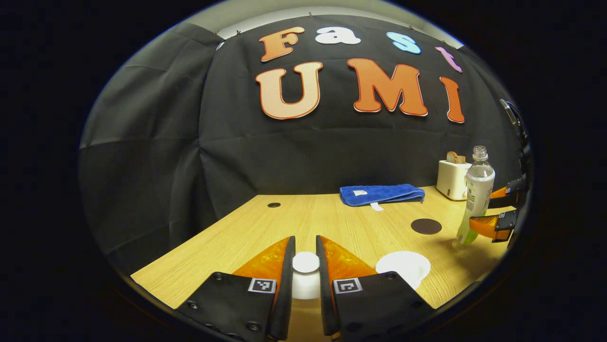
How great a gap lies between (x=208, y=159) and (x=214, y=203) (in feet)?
0.890

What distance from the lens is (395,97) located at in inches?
18.88

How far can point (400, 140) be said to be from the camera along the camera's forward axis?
0.547 m

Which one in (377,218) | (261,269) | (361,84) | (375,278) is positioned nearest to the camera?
(375,278)

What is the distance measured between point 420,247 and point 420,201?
0.314 m

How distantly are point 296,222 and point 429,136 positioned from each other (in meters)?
0.689

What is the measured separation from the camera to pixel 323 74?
0.537 metres

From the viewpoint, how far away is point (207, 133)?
0.626 metres

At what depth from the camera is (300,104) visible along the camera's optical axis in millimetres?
600

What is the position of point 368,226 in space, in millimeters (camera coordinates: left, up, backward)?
(-184, -171, -380)

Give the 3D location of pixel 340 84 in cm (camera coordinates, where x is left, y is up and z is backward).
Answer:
(-15.9, 43.4, -53.7)

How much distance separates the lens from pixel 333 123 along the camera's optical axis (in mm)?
598

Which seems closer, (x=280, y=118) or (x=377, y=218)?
(x=377, y=218)

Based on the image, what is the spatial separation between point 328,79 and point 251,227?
713mm

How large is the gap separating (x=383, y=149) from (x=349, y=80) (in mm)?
373

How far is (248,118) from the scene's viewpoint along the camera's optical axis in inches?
25.24

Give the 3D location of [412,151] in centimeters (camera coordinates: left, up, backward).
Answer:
(-48.7, 11.1, -54.2)

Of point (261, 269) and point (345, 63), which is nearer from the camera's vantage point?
point (261, 269)

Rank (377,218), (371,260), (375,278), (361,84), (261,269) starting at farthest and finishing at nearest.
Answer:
1. (361,84)
2. (377,218)
3. (371,260)
4. (261,269)
5. (375,278)

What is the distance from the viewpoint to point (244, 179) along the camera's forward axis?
0.727m

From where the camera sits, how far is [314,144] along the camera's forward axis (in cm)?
64.2

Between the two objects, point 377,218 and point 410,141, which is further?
point 410,141

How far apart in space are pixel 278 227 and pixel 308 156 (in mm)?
377
